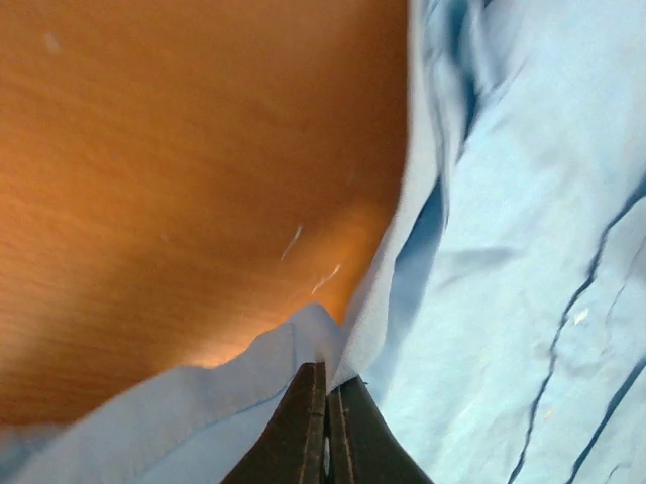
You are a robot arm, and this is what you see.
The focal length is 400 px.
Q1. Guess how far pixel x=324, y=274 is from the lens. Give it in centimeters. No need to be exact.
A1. approx. 21 centimeters

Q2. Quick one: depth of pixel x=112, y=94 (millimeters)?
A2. approx. 158 millimeters

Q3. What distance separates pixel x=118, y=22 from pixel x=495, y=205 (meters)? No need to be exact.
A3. approx. 0.23 meters

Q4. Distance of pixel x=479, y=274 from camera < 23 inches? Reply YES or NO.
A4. YES

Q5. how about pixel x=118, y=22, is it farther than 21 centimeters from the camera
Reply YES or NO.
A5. NO

